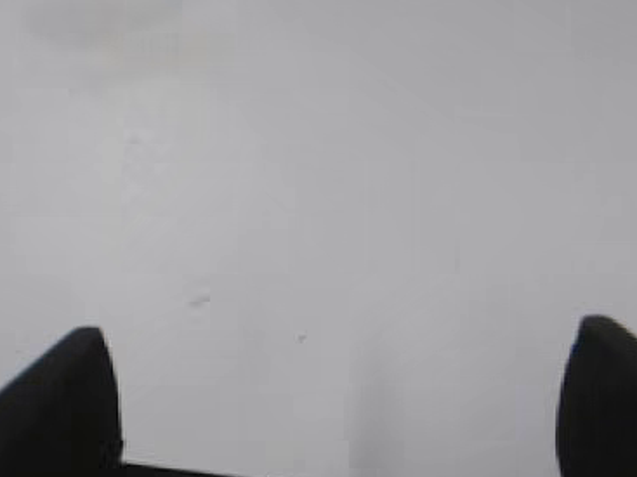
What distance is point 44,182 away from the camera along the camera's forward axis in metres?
0.272

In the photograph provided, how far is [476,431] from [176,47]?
154 millimetres

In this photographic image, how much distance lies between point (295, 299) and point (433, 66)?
0.087 m

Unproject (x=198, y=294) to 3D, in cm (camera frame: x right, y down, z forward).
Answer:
(-3.7, 1.7, 26.7)

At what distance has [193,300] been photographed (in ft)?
0.874

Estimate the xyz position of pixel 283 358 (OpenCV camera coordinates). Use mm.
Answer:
(-11, 37, 264)

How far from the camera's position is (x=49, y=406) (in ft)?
0.318

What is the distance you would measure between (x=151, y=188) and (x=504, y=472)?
140 mm

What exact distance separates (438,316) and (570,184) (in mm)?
60

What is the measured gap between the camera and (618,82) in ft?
0.892

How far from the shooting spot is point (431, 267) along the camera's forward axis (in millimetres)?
266

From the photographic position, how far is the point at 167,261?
10.55 inches

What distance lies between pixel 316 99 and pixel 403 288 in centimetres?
6.7

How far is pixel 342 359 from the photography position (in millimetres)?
264

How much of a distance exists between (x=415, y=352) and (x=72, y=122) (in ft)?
0.428

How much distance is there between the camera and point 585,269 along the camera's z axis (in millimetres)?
266

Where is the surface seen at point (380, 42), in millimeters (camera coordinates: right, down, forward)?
(20, -64, 275)

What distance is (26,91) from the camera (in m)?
0.275
